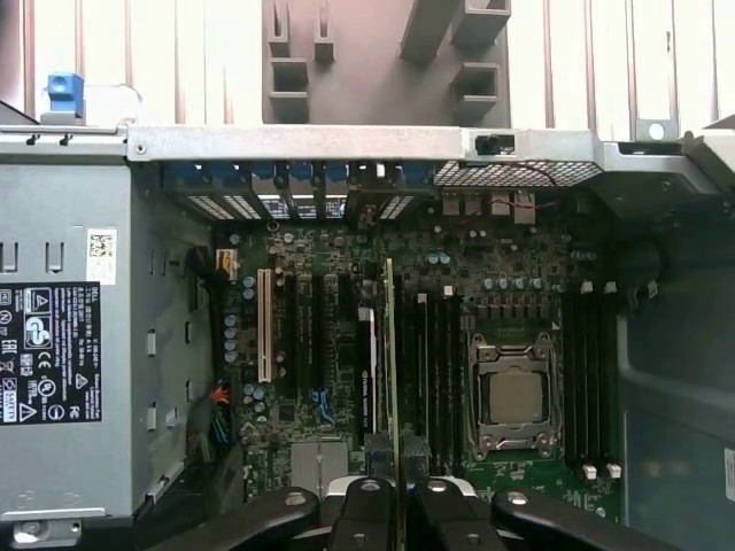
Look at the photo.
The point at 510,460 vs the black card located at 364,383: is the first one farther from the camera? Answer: yes
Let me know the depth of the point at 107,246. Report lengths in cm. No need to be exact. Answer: 21cm
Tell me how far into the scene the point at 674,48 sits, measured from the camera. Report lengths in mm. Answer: 411mm
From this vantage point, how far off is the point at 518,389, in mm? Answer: 365mm
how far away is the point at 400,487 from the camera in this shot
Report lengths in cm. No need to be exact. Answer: 13cm
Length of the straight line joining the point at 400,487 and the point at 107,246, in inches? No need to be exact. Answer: 7in
